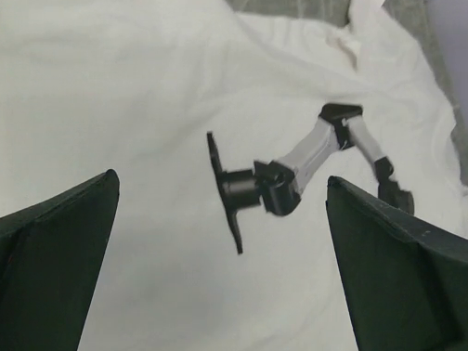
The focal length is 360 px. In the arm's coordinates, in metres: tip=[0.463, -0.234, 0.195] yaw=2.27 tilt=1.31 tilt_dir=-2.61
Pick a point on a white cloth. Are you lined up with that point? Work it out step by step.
White cloth: pixel (86, 75)
Going straight down, the gripper lands at: (111, 231)
Gap right in the picture ≈ -0.040 m
Gap up in the picture ≈ 0.126 m
Picture right, in the arm's axes = (cos(yaw), sin(yaw)) = (cos(2.27), sin(2.27)) = (-0.644, 0.765)
Picture up, in the arm's axes = (-sin(yaw), cos(yaw)) = (-0.765, -0.644)
Move = gap right · picture right + gap up · picture up = -0.040 · (-0.644, 0.765) + 0.126 · (-0.765, -0.644) = (-0.071, -0.112) m
New position = tip + move = (0.463, -0.234) + (-0.071, -0.112) = (0.392, -0.346) m
Distance to move = √((-0.071)² + (-0.112)²) = 0.133 m
Lined up (within 0.02 m)? 0.133 ≥ 0.02, so no
